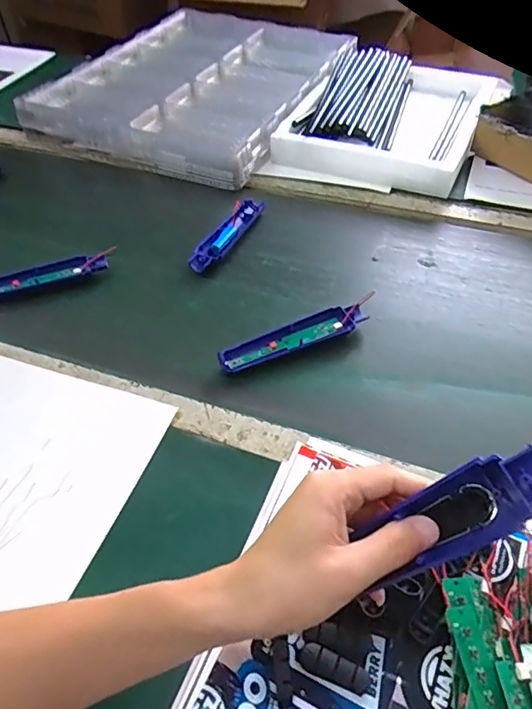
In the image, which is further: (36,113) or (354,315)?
(36,113)

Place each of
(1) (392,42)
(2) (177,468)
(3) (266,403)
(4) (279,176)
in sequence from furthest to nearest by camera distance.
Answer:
(1) (392,42) > (4) (279,176) > (3) (266,403) > (2) (177,468)

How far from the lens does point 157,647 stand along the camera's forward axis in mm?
284

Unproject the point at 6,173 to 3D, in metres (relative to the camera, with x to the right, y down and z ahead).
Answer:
(-0.423, -0.294, 0.840)

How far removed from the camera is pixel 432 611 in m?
0.366

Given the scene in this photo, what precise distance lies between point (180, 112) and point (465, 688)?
2.877ft

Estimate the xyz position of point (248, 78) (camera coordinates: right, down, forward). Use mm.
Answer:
(-34, -540, 1011)

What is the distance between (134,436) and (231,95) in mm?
737

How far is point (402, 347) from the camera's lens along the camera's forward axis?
0.571 m

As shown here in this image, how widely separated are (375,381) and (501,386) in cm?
12.7

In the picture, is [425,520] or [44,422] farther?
[44,422]

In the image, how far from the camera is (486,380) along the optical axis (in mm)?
541

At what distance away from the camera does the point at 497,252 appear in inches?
26.98

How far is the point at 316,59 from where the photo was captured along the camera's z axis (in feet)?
3.615

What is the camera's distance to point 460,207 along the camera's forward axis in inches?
29.30

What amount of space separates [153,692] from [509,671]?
23.2cm

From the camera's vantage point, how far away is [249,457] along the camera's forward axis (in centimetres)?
47.9

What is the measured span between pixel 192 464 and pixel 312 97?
71.4cm

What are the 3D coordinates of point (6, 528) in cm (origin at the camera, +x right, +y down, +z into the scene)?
(-21.6, 14.5, 43.0)

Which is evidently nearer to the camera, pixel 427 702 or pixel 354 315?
pixel 427 702

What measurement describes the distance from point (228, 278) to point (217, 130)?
1.078 feet

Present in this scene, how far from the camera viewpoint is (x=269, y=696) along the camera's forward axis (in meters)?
0.341

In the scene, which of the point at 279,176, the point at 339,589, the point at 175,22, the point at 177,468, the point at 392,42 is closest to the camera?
the point at 339,589
